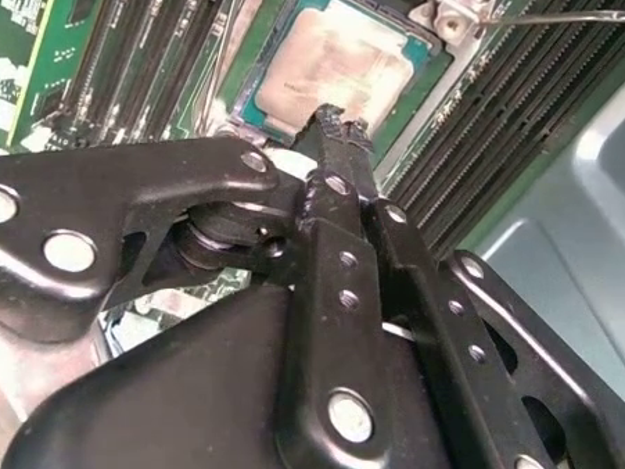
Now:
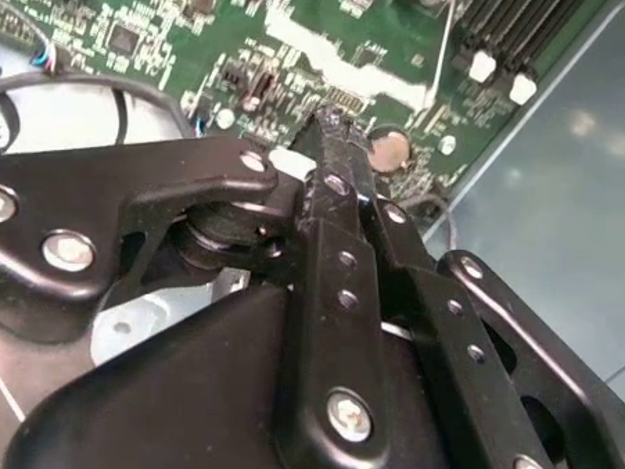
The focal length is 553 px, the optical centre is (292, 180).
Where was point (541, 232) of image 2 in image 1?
hidden
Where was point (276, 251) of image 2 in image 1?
moved
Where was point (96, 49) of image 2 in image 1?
hidden
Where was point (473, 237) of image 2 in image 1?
hidden
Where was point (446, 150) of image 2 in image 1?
hidden
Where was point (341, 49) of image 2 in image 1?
hidden
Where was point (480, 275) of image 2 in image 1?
on the gripper
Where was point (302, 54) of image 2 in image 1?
hidden
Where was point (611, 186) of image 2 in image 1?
hidden
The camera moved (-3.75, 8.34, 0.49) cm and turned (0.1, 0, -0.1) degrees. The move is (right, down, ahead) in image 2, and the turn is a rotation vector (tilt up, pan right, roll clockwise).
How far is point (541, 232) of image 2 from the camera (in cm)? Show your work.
Same point in image 1: hidden, so can't triangulate
Depth by eye ≈ 20.2 cm
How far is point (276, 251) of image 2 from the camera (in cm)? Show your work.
Same point in image 1: it moved, so can't triangulate
Depth by eye ≈ 11.3 cm
